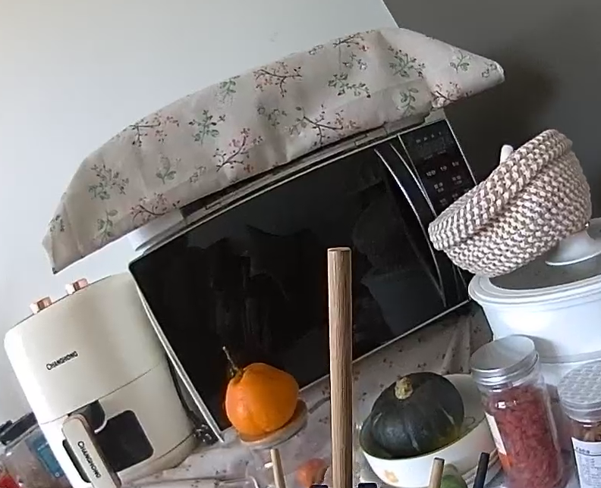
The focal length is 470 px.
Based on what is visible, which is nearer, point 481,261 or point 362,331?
point 481,261

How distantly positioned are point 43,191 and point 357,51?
0.638m

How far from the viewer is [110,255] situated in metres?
0.834

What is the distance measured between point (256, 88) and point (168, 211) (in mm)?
176

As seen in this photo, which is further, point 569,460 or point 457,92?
point 457,92

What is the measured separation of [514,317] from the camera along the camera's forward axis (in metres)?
0.363

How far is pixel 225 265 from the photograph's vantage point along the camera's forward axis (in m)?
0.549

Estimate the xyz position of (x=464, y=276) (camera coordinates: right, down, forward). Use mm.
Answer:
(213, 37, 588)

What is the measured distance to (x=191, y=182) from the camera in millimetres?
518

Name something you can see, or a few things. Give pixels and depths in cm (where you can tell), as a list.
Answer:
- wooden chopstick (340, 376)
- white pot (593, 317): 30.9 cm
- dark squash (410, 407): 42.1 cm
- microwave (297, 294): 56.4 cm

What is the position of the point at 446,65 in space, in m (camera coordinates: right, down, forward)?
(0.174, -0.239, 0.551)

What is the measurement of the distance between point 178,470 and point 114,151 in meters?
0.419

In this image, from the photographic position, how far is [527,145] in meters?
0.368

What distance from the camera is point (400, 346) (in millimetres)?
611

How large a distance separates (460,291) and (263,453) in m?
0.326

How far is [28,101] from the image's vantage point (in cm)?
83.7

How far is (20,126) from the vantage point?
832mm

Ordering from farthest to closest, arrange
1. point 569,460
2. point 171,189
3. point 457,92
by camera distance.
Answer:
point 457,92 > point 171,189 > point 569,460
